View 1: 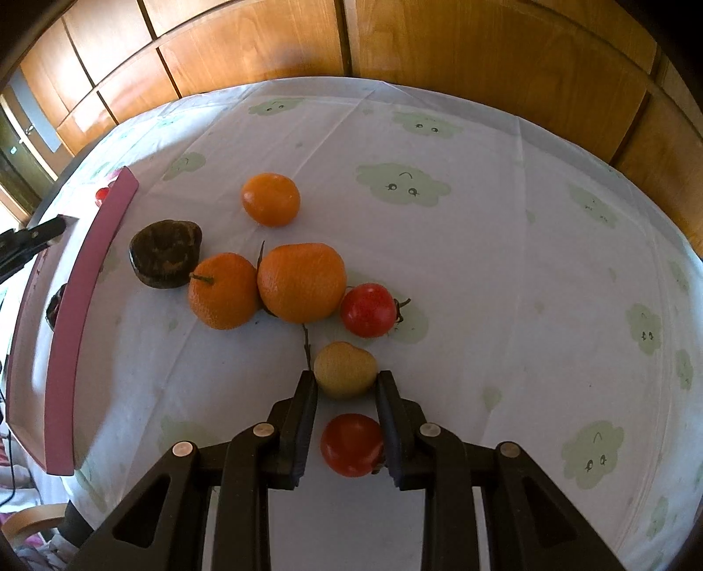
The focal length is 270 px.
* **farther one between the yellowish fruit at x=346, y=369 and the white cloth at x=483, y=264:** The white cloth.
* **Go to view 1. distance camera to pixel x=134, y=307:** 15 cm.
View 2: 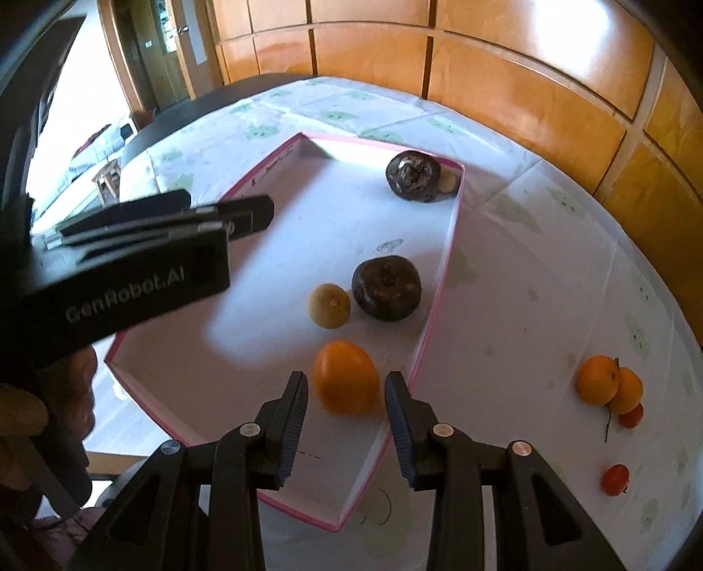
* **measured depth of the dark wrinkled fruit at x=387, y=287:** 15 cm.
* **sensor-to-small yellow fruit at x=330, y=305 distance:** 15 cm.
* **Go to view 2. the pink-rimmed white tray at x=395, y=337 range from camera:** 17 cm.
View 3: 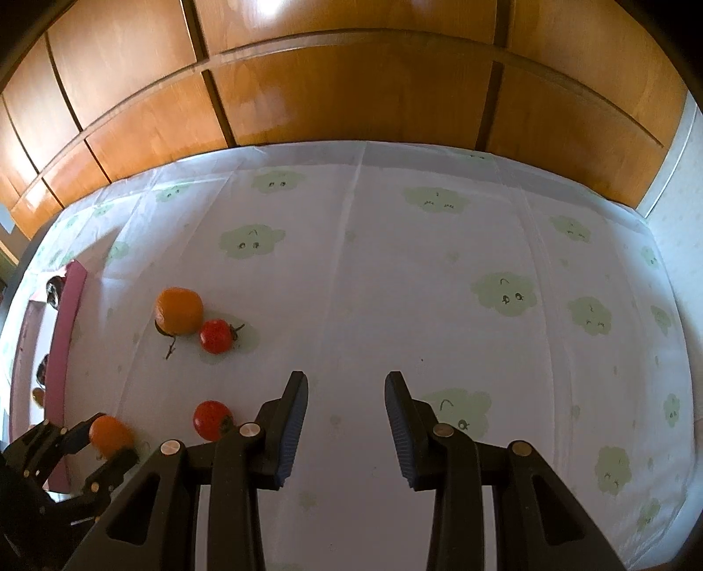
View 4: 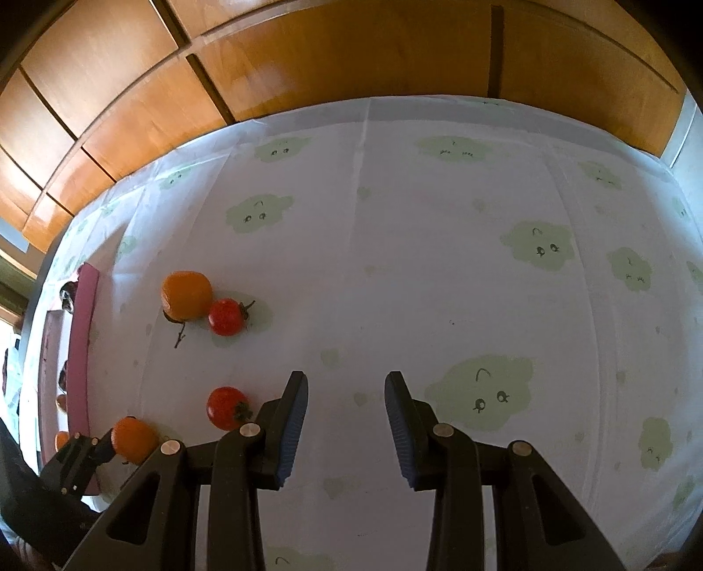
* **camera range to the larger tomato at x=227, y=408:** 14 cm.
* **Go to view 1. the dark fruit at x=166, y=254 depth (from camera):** 13 cm.
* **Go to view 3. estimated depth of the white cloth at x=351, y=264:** 22 cm.
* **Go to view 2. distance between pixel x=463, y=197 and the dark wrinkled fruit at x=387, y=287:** 16 cm.
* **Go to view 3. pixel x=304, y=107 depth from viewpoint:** 30 cm.
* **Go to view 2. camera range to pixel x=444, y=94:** 37 cm.
